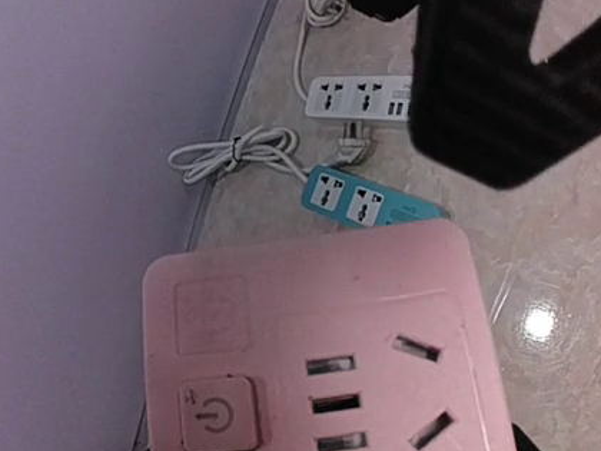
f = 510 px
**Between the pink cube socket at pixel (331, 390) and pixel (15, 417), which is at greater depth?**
pixel (15, 417)

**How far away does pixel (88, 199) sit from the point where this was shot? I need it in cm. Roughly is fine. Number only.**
59

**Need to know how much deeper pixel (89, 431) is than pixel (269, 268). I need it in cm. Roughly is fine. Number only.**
58

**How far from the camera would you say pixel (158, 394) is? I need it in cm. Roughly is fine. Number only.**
8

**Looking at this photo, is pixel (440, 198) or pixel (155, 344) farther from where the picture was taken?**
pixel (440, 198)

